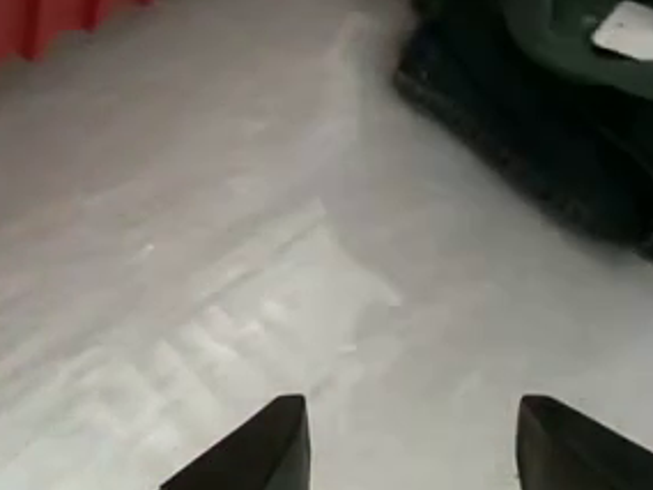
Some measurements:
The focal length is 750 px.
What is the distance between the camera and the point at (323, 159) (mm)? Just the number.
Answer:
382
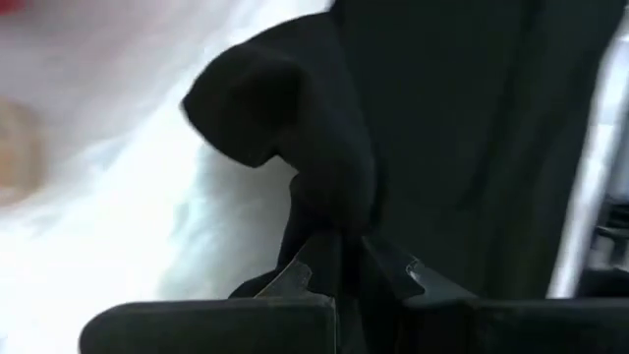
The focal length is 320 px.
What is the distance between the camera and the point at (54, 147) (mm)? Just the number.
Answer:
227
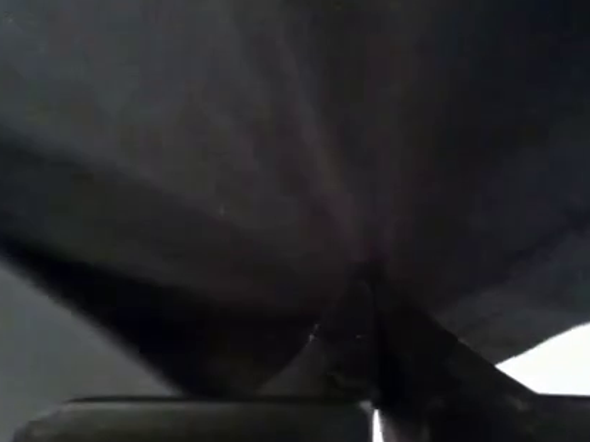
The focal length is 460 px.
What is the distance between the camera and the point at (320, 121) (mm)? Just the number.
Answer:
100
